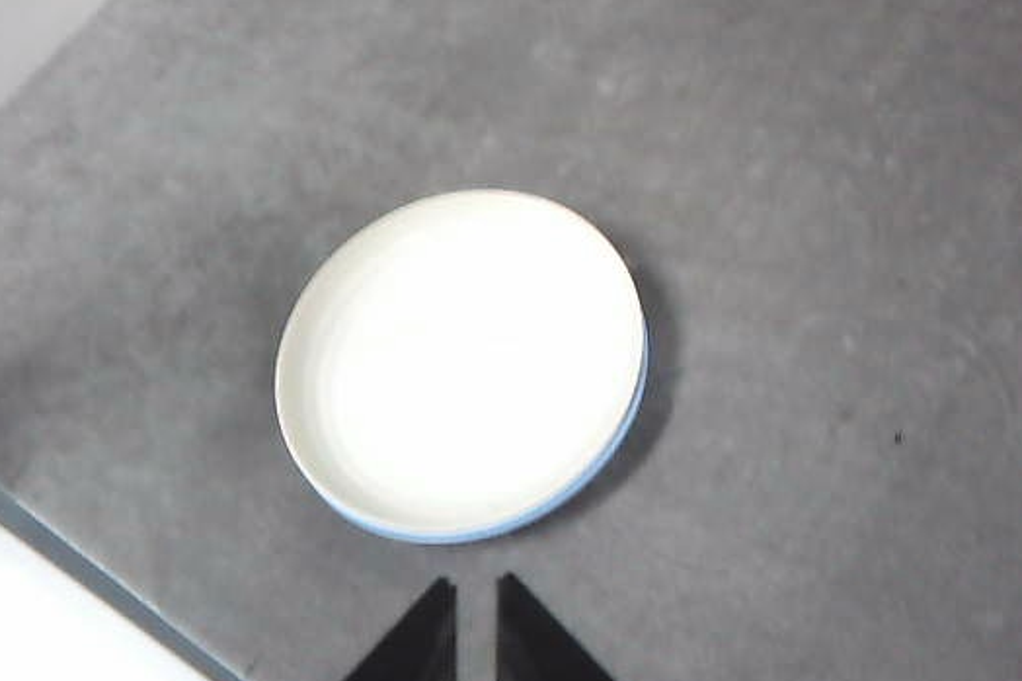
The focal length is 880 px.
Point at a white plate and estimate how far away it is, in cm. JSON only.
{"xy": [463, 360], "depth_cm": 48.7}
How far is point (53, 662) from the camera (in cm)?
47.6
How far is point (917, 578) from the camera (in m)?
0.374
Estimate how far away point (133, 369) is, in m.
0.569
